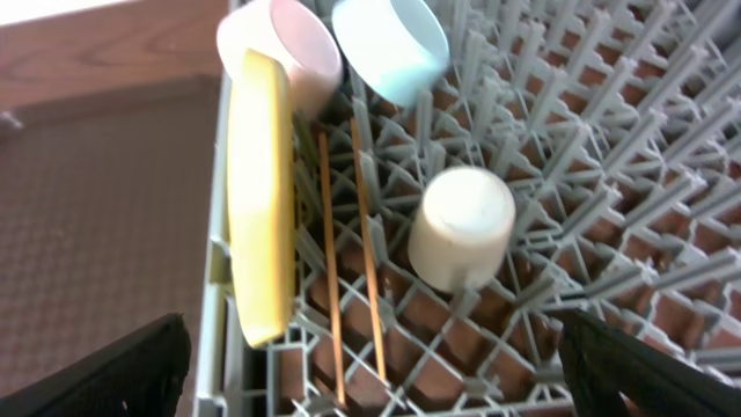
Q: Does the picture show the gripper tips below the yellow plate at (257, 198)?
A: Yes.
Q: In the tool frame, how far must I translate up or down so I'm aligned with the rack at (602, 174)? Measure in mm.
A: The gripper should go 40mm down.
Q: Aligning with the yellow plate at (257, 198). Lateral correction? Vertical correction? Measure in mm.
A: The move is 49mm left and 5mm up.
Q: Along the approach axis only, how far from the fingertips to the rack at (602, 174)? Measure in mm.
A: Roughly 244mm ahead of the tips.
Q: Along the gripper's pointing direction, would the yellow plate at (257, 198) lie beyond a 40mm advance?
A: yes
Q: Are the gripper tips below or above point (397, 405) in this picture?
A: The gripper tips appear above point (397, 405) in the picture.
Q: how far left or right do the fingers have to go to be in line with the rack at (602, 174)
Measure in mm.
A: Probably 208mm right.
